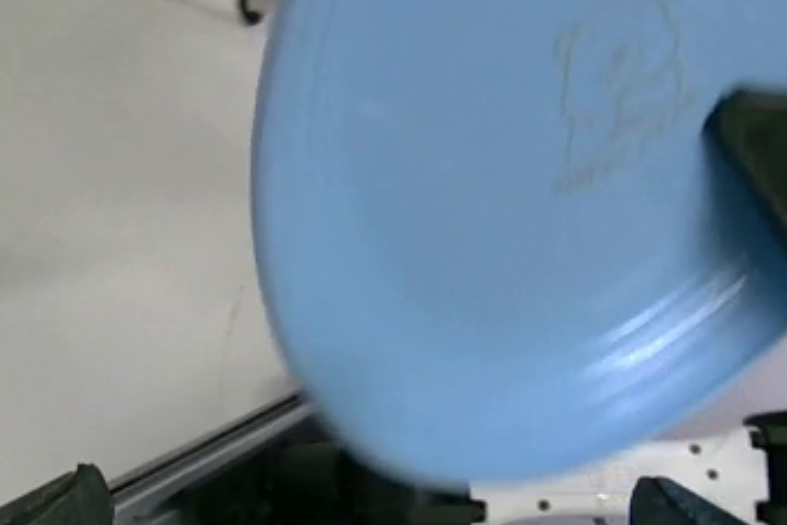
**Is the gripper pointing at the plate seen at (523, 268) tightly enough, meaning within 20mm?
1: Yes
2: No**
2

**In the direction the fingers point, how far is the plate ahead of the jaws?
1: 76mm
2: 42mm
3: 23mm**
1

